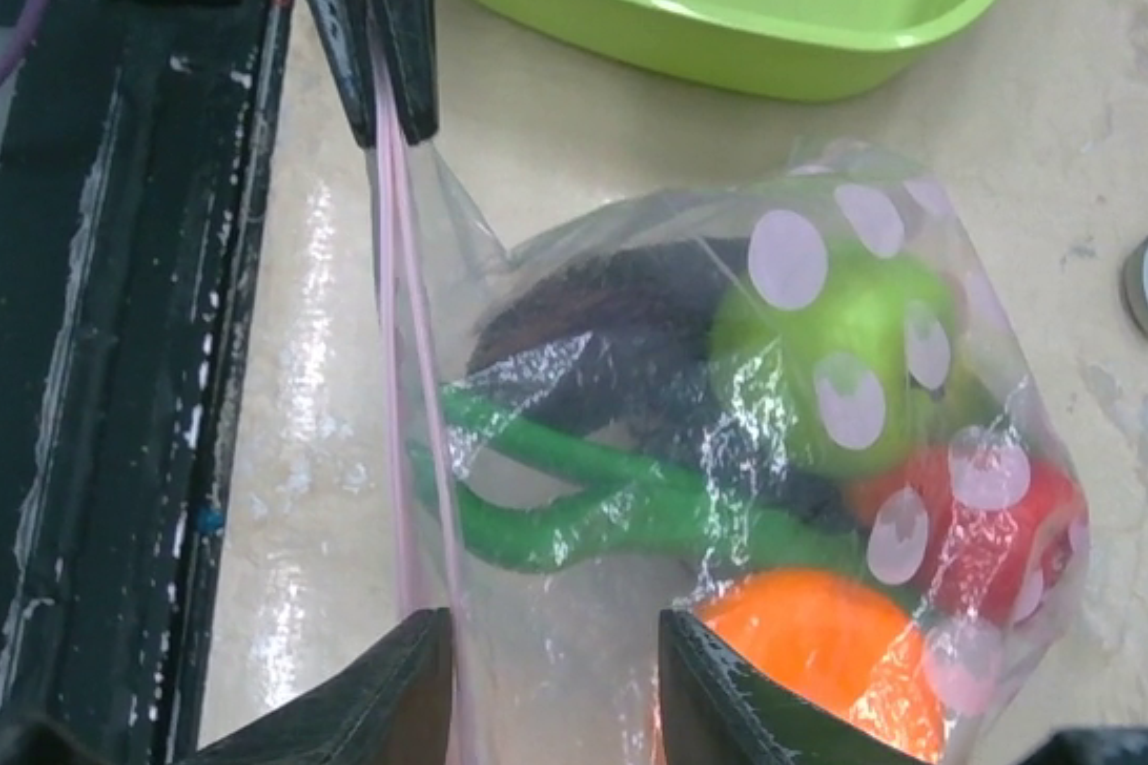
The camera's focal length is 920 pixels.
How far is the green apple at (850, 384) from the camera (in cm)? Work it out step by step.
Real size ≈ 4.9 cm
Opposite edges: (815, 293), (883, 470)
Size in the image = √((883 - 815)² + (470 - 293)²) = 190 px
Distance = focal length · real size / size in the image = 920 · 4.9 / 190 = 23.7 cm
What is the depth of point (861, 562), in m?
0.237
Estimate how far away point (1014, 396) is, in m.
0.274
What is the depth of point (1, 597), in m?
0.363
